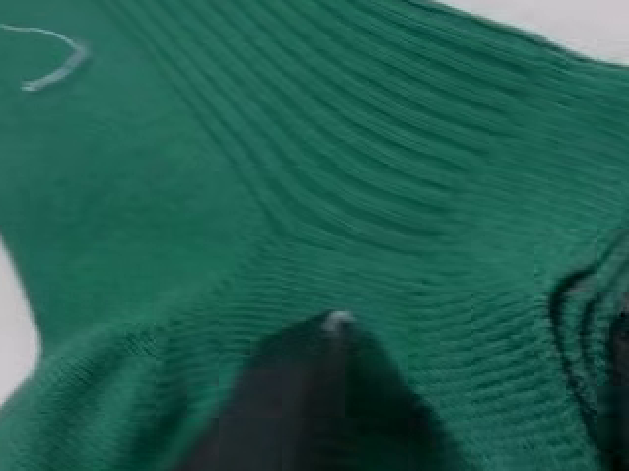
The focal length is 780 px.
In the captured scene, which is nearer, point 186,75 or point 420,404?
point 420,404

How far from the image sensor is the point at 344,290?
10.6 centimetres

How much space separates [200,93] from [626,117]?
0.245ft

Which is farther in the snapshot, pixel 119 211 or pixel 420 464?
pixel 119 211

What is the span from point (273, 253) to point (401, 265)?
0.02 m

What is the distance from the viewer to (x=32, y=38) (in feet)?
0.53

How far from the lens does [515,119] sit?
0.339ft

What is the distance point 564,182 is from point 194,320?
0.06 metres

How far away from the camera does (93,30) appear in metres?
0.16

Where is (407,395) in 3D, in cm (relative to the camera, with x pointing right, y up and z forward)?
(1.1, -2.0, 9.3)

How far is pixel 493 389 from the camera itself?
86 millimetres

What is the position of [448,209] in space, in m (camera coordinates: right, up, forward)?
(0.018, 0.003, 0.104)

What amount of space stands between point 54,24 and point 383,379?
109 millimetres

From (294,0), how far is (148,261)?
0.05 metres

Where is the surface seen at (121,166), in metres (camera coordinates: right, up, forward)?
(-0.033, 0.012, 0.137)

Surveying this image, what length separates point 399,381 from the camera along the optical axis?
9.4 cm

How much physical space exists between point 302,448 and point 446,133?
0.06 meters

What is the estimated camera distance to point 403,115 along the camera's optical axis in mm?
114

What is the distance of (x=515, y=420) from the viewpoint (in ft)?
0.27

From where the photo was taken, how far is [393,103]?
116 millimetres

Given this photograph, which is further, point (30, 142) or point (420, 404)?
point (30, 142)
